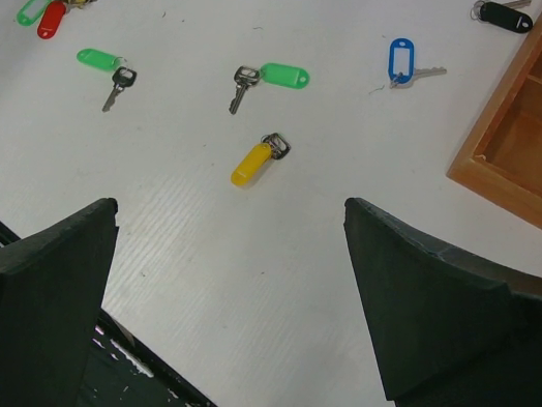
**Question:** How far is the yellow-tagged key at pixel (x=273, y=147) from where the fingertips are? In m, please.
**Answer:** Roughly 0.23 meters.

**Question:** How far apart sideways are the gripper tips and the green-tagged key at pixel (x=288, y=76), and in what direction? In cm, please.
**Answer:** 5 centimeters to the right or so.

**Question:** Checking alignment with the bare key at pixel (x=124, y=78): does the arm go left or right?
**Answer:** That's left.

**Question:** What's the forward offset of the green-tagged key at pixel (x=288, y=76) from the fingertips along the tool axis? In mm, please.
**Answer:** Still 228 millimeters.

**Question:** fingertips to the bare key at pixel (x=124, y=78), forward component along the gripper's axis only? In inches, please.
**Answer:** The bare key at pixel (x=124, y=78) is 10 inches ahead.

